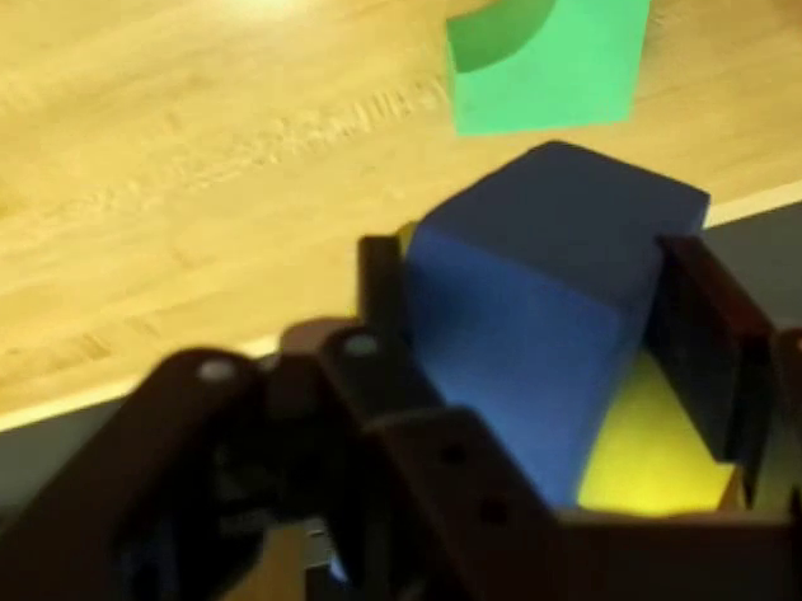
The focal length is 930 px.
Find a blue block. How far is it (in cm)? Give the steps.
Location: (531, 262)
Edge pixels: (410, 248), (634, 351)
Size in pixels = sqrt((634 - 410)^2 + (351 - 248)^2) = 247 px
Actual size ≈ 4.0 cm
Distance = focal length * actual size / size in pixels = 930 * 4.0 / 247 = 15.1 cm
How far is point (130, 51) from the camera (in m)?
0.403
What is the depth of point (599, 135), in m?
0.458
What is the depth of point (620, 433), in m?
0.158
